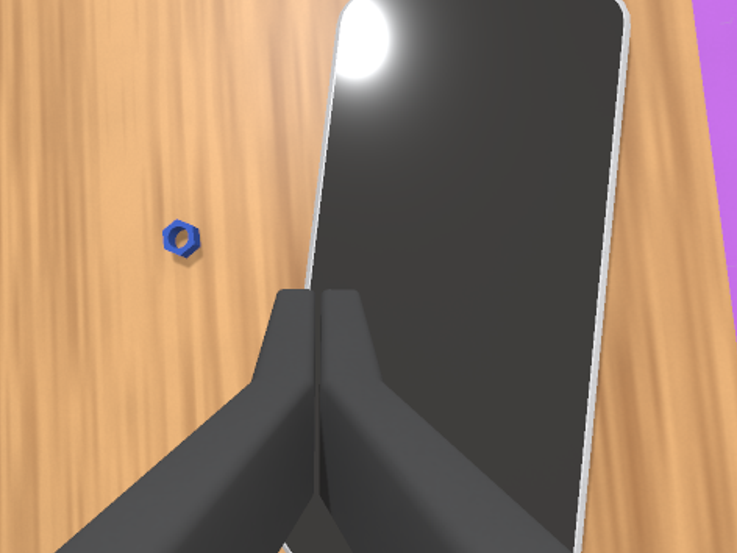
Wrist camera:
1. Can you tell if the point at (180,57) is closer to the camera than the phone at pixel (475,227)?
nope
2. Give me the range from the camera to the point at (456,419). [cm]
Estimated at 17.0 cm.
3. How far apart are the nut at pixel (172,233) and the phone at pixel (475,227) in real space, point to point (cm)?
It comes to 8.8 cm.
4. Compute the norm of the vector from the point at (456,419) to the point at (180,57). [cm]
Approximately 13.7 cm.
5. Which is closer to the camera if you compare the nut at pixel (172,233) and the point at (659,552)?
Looks like the point at (659,552).
